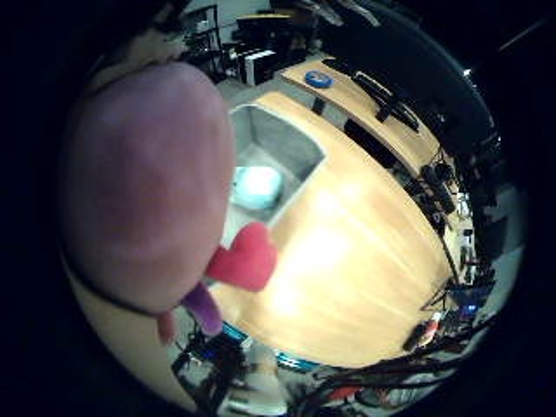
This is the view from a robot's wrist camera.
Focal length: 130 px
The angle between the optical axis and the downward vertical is 9°.
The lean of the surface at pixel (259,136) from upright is 6°.
